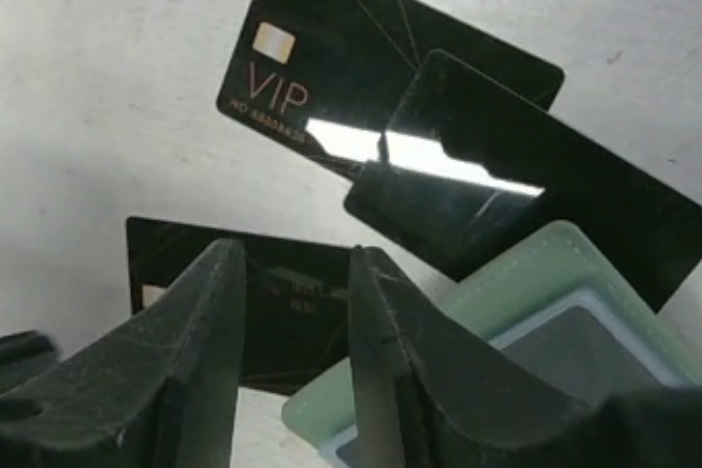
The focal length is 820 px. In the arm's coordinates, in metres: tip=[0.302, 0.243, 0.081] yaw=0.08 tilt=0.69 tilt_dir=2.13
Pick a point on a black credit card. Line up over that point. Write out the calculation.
Black credit card: pixel (477, 166)
Going straight down, the gripper lands at: (405, 154)
Offset right in the image ≈ 0.019 m
Offset up in the image ≈ -0.002 m
Image right, in the arm's axes = (cos(yaw), sin(yaw)) = (cos(0.08), sin(0.08)) = (0.997, 0.080)
Image up, in the arm's axes = (-sin(yaw), cos(yaw)) = (-0.080, 0.997)
Move = offset right × image right + offset up × image up = 0.019 × (0.997, 0.080) + (-0.002) × (-0.080, 0.997) = (0.019, 0.000) m
Target = tip + move = (0.302, 0.243) + (0.019, 0.000) = (0.321, 0.243) m
Length of the move = √(0.019² + 0.000²) = 0.019 m
Lined up before the move (within 0.02 m)? 0.019 < 0.02, so yes
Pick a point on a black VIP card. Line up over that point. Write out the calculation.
Black VIP card: pixel (330, 52)
Going straight down, the gripper lands at: (405, 154)
Offset right in the image ≈ -0.022 m
Offset up in the image ≈ 0.027 m
Image right, in the arm's axes = (cos(yaw), sin(yaw)) = (cos(0.08), sin(0.08)) = (0.997, 0.080)
Image up, in the arm's axes = (-sin(yaw), cos(yaw)) = (-0.080, 0.997)
Move = offset right × image right + offset up × image up = -0.022 × (0.997, 0.080) + 0.027 × (-0.080, 0.997) = (-0.024, 0.025) m
Target = tip + move = (0.302, 0.243) + (-0.024, 0.025) = (0.278, 0.268) m
Length of the move = √((-0.024)² + 0.025²) = 0.035 m
Lined up before the move (within 0.02 m)? 0.035 ≥ 0.02, so no
